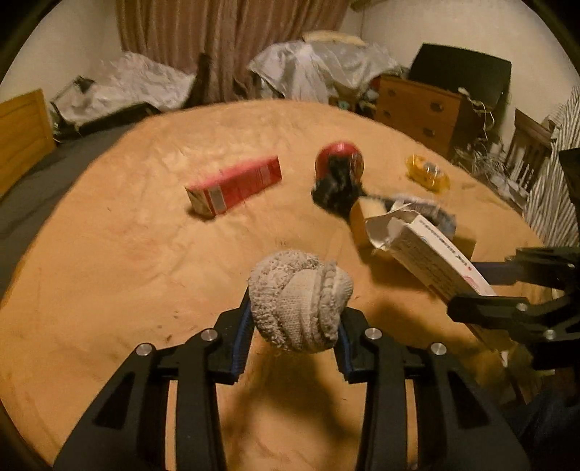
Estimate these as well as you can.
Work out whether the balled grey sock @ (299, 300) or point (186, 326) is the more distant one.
Point (186, 326).
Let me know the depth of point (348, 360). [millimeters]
61 millimeters.
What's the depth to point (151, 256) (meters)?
0.193 meters.
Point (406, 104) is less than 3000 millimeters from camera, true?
Yep.
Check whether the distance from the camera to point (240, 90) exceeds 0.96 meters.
Yep.
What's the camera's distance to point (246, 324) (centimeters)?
8.2 centimeters.
